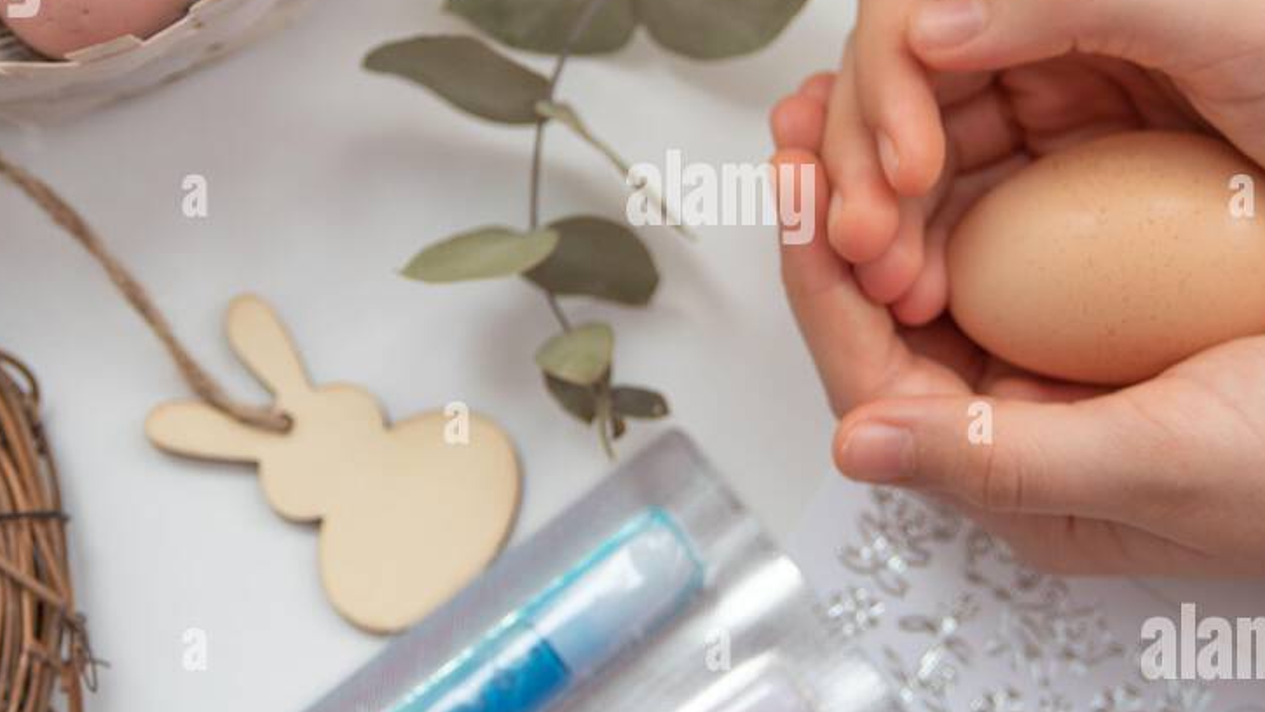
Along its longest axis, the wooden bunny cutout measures 6.0 cm.
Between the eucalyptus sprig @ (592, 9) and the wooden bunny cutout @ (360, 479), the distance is 8.9 cm.
